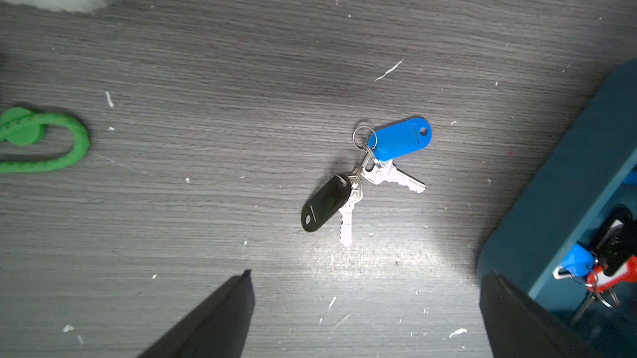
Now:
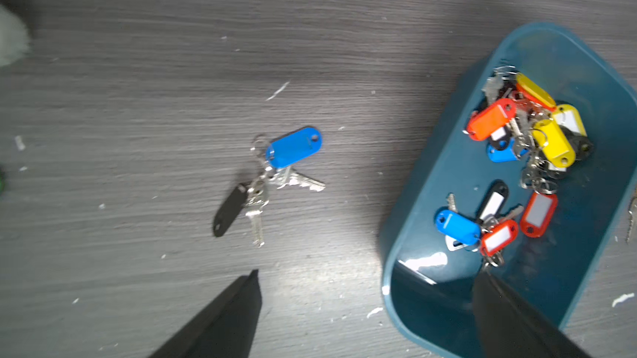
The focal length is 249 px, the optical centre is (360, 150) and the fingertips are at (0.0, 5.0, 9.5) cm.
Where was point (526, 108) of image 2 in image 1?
out of view
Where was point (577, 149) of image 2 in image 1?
out of view
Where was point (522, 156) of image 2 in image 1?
out of view
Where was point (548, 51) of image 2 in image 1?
out of view
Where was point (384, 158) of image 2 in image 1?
[496, 164]
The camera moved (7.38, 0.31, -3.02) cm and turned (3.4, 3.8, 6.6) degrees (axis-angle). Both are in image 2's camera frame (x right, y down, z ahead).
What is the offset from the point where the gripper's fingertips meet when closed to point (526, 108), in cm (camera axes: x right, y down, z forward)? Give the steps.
In image 1: out of view, so can't triangulate
Depth by eye ~ 24.5 cm
Right of the camera ~ 16.3 cm
Down from the camera ~ -3.8 cm
From the fingertips = (right, down, depth) - fingertips = (16.3, -3.8, 24.5) - (0.0, 5.0, 9.5) = (16.3, -8.8, 15.0) cm
Between the fingers? no
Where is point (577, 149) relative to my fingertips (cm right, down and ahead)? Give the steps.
In image 1: out of view, so can't triangulate
Depth by eye ~ 24.3 cm
Right of the camera = (x - centre x) * depth / focal length = (577 - 360) * 24.3 / 249 = 21.2 cm
Down from the camera = (y - centre y) * depth / focal length = (149 - 150) * 24.3 / 249 = -0.1 cm
From the fingertips = (right, down, depth) - fingertips = (21.2, -0.1, 24.3) - (0.0, 5.0, 9.5) = (21.2, -5.1, 14.8) cm
Between the fingers? no
